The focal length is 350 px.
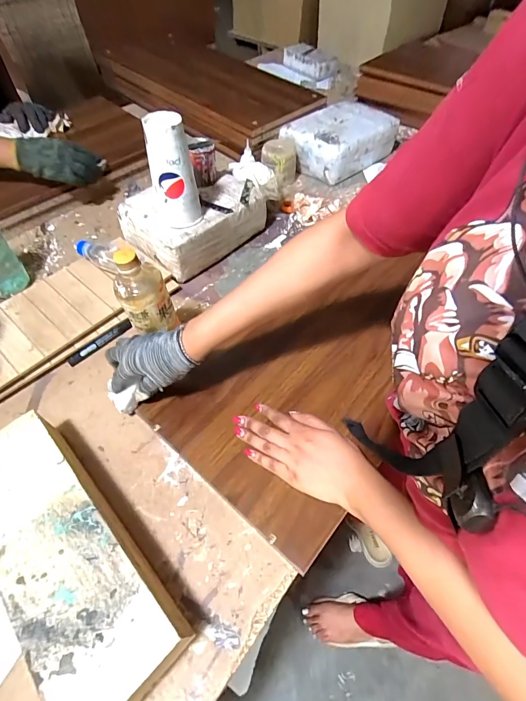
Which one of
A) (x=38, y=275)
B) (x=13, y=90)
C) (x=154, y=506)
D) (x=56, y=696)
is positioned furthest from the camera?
(x=13, y=90)

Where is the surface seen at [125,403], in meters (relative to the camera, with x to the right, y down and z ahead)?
(-0.204, 0.078, 0.516)

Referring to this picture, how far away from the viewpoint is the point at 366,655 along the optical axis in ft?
3.312

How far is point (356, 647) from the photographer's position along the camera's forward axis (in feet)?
3.310

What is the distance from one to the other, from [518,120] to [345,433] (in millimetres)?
380

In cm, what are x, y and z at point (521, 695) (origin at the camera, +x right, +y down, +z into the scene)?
(17.7, 23.6, 23.9)

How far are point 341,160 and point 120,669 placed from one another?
1.028 m

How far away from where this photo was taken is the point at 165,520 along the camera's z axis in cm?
44.5

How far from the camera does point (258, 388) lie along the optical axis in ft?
1.773

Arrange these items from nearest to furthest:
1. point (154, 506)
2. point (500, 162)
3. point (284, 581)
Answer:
point (500, 162) → point (284, 581) → point (154, 506)

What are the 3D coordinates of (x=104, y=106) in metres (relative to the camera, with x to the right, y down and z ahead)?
(-0.462, -0.712, 1.015)

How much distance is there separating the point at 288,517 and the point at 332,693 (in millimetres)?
948

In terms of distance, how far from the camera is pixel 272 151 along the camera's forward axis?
0.888 m

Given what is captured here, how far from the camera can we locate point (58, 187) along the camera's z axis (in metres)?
0.838

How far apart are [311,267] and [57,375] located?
47.8 centimetres

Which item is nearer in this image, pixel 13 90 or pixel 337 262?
pixel 337 262

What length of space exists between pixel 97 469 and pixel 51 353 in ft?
0.720

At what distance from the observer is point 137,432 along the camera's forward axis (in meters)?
0.525

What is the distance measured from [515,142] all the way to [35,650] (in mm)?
532

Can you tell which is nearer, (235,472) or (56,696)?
(56,696)

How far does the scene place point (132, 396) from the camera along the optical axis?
20.26 inches

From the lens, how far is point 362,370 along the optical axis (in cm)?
54.9

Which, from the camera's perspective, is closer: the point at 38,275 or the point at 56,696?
the point at 56,696
